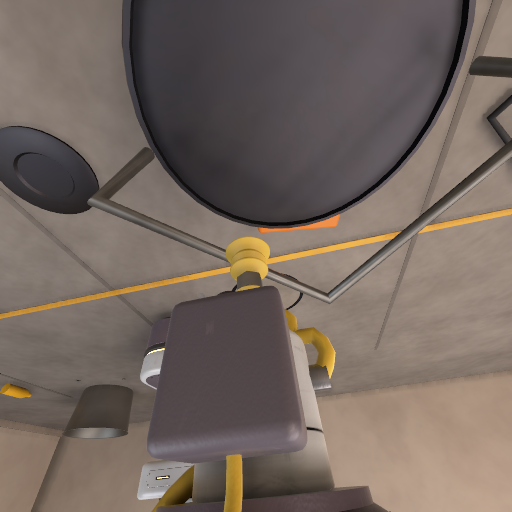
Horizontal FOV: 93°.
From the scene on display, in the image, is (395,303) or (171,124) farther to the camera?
(395,303)

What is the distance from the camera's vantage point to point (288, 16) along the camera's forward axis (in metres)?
0.239

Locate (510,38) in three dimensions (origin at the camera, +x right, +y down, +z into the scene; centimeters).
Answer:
(48.3, -41.3, 45.7)

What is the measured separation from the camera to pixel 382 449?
192.8 centimetres

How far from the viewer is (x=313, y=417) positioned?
71 millimetres

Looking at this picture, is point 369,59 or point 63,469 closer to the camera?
point 369,59

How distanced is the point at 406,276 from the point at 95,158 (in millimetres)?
1119

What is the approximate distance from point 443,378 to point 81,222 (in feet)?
9.329

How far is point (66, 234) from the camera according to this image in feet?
2.324

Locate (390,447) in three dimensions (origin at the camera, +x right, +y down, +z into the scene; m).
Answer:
(1.074, 1.529, 1.926)

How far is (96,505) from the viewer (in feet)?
6.845

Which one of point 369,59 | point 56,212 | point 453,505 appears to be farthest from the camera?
point 453,505

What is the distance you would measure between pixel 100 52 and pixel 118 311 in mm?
886

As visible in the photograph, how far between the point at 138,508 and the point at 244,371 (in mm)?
3022

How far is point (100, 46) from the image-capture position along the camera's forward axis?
0.423 meters

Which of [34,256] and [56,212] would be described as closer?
[56,212]

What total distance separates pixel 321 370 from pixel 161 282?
0.885 m

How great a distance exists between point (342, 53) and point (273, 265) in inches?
26.16

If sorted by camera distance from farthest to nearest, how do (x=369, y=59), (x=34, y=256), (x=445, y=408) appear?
(x=445, y=408)
(x=34, y=256)
(x=369, y=59)

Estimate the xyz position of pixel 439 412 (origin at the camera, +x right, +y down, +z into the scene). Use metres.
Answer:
(1.524, 1.300, 2.003)

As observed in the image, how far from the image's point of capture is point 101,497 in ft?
6.942

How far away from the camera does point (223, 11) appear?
233 millimetres

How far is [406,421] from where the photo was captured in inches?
79.15
